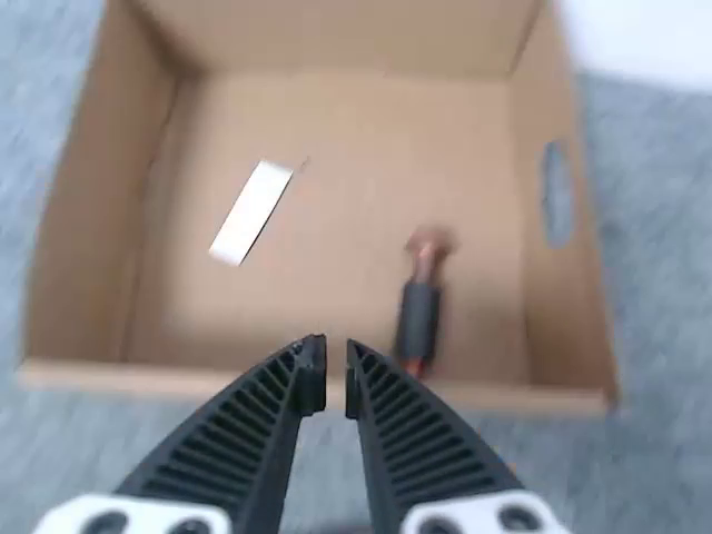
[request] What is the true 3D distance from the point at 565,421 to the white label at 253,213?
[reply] 16.6cm
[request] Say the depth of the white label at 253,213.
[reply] 24.3cm
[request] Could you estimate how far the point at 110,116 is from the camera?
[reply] 21.1cm
